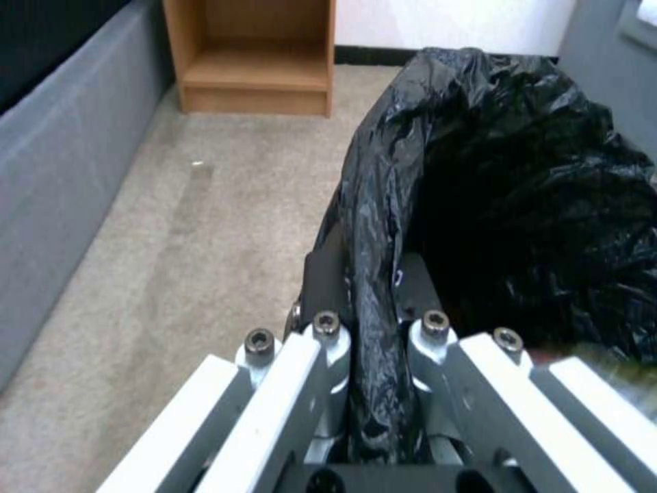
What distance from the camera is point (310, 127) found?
871mm

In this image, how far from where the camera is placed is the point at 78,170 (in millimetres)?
540

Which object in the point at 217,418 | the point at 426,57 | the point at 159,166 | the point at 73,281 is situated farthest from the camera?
the point at 159,166

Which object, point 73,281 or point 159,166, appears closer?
point 73,281

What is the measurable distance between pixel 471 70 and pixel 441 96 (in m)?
0.022

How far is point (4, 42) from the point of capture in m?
0.456

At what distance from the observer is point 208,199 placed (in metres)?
0.667

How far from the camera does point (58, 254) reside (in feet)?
1.634

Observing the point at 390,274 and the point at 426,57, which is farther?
the point at 426,57

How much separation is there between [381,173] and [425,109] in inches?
1.23

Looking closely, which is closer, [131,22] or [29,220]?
[29,220]

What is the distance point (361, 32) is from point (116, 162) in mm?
813

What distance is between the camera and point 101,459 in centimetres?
37.6

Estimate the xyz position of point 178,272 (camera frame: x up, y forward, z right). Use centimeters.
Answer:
(-3.5, 54.9, -25.0)

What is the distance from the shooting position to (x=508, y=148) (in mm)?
157

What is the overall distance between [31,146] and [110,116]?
0.212 meters

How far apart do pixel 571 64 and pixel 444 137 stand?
128.5 cm

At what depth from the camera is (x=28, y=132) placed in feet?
1.468

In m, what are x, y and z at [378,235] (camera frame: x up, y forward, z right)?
(0.002, 0.104, 0.015)

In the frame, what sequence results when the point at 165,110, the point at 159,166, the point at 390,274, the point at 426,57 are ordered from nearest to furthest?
the point at 390,274 → the point at 426,57 → the point at 159,166 → the point at 165,110

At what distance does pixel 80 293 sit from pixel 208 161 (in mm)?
328

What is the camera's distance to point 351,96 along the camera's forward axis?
3.287 ft

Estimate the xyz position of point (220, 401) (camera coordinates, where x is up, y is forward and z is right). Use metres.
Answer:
(-0.026, 0.074, -0.024)
